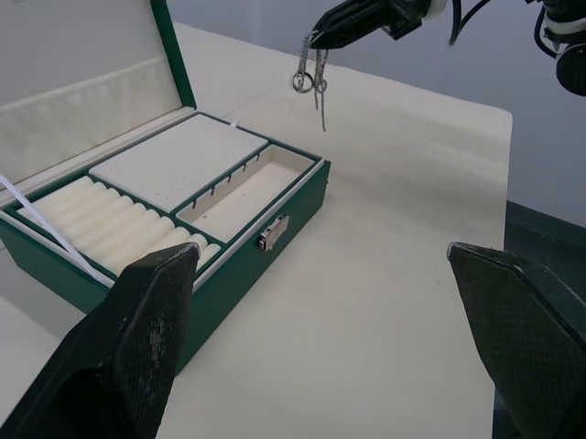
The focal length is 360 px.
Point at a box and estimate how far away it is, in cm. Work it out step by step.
Location: (98, 112)
Edges: (21, 268), (186, 75)
Size in the image = sqrt((186 - 21)**2 + (268 - 75)**2) = 254 px
Physical size ~ 24.2 cm
Distance = focal length * physical size / size in the image = 360 * 24.2 / 254 = 34.3 cm
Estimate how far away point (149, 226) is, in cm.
26.0
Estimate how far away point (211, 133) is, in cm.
36.2
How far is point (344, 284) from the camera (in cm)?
30.4
